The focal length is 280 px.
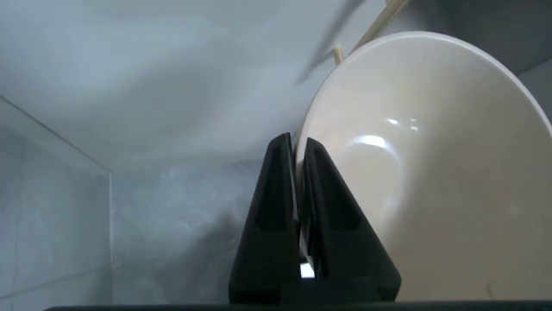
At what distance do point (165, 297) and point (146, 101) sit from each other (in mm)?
582

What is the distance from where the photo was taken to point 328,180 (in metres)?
0.089

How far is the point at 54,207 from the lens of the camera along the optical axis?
1.483ft

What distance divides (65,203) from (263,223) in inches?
21.98

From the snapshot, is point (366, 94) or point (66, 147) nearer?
point (366, 94)

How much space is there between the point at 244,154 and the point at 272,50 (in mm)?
425

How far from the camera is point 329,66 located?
12.92 inches

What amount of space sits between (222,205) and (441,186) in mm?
686

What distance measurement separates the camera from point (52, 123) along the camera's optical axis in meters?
0.346

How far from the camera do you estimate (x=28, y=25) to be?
19.3cm

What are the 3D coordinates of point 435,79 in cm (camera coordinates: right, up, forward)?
(8.1, 4.0, 14.1)

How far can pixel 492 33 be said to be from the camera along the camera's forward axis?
1.791 feet

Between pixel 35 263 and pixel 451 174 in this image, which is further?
pixel 35 263

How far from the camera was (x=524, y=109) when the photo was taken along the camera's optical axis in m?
0.129

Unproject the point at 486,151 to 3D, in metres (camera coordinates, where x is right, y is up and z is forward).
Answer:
(0.111, 0.004, 0.146)

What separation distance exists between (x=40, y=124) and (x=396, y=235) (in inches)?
16.27

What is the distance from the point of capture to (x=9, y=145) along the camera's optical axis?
13.83 inches

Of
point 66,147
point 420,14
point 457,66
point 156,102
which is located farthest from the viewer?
point 420,14

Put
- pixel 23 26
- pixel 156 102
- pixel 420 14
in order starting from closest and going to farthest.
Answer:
pixel 23 26 → pixel 156 102 → pixel 420 14

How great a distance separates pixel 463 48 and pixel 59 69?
0.996 feet

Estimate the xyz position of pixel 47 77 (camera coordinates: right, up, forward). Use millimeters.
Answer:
(-209, 75, 254)

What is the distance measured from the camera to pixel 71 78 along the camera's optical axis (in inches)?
10.29

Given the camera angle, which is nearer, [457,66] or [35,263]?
[457,66]
